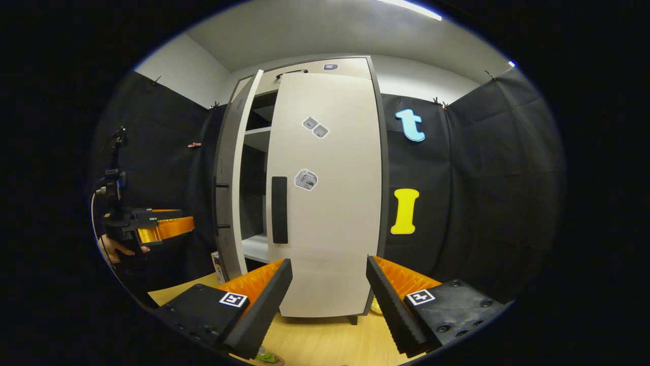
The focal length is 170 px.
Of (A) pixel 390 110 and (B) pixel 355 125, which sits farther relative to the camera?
(A) pixel 390 110

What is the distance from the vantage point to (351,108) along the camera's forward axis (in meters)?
0.36

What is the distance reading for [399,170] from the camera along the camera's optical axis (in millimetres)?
910

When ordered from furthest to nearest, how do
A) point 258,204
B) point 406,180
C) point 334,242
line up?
point 406,180 → point 258,204 → point 334,242

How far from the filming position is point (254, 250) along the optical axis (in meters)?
0.47

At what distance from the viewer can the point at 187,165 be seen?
86.4 cm

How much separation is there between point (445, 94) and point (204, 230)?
237.8 cm

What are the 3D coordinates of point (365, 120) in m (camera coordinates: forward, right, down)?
(0.355, 0.097, -0.183)

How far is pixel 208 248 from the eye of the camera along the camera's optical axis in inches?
36.91

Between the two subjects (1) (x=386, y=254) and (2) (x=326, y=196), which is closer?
(2) (x=326, y=196)

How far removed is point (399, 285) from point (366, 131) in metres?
0.35

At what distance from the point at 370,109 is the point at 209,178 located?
1.16 m

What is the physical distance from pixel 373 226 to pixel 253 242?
465 millimetres

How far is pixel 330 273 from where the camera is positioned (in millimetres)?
341

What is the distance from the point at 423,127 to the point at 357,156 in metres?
0.90

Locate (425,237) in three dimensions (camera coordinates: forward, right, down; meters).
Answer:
(0.863, 0.647, 0.373)

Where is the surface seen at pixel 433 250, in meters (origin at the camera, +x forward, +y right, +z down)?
(0.842, 0.730, 0.490)

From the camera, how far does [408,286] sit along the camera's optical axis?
7.8 centimetres

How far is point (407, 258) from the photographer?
87.6cm

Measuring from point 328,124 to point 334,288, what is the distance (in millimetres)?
462

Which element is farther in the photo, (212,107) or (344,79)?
(212,107)

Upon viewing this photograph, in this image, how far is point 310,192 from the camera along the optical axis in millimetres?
344

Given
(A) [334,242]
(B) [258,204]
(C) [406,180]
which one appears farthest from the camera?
(C) [406,180]
